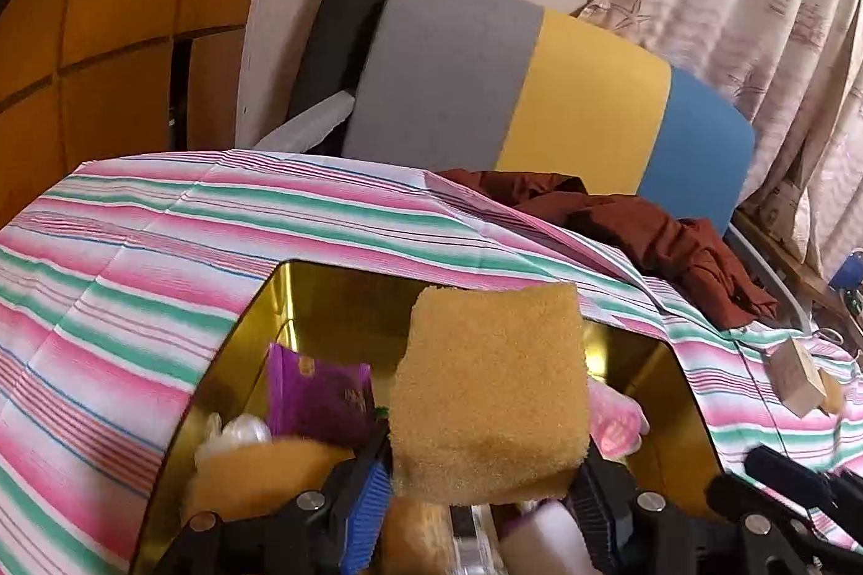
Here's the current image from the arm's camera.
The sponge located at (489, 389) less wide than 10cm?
Yes
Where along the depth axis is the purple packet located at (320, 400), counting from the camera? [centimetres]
The purple packet located at (320, 400) has a depth from the camera of 17.1cm.
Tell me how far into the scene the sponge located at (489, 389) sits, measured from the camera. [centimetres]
The z-distance from the camera to the sponge located at (489, 389) is 9.8cm.
